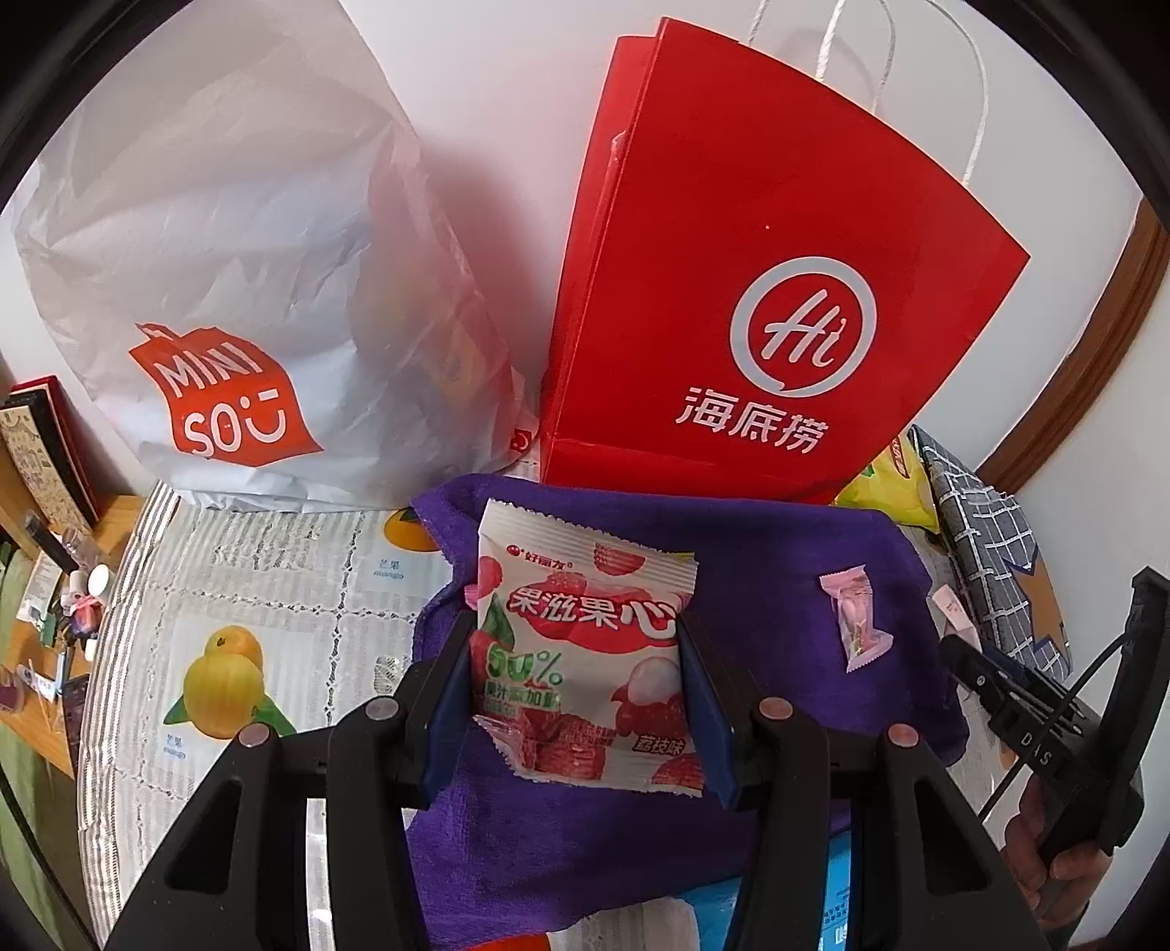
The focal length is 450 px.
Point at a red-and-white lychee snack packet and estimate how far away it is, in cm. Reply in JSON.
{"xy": [575, 645], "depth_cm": 9.6}
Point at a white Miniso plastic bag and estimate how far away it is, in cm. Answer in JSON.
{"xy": [246, 265], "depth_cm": 9.9}
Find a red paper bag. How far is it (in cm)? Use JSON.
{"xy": [777, 279], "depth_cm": 17.1}
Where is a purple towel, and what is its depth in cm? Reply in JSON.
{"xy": [510, 856], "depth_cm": 13.9}
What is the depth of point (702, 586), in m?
0.27
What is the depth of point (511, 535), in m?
0.12
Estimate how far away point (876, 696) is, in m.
0.24
